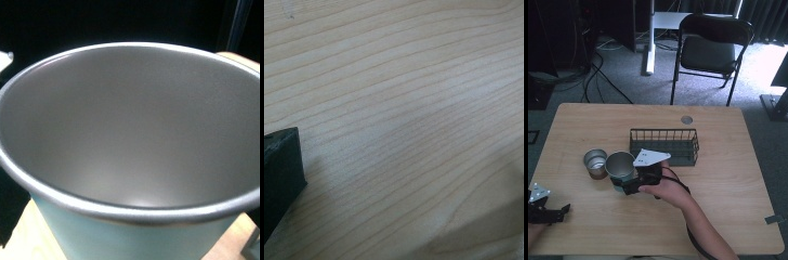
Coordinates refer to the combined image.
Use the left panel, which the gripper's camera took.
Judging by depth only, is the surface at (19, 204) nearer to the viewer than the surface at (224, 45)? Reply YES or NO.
YES
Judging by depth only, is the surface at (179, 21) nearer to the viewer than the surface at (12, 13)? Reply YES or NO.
NO
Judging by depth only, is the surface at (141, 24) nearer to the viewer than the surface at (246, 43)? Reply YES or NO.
YES
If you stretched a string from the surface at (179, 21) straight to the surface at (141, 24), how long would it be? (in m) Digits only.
0.244
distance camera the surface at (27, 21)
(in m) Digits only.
0.787
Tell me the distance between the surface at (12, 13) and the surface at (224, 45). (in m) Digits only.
1.099
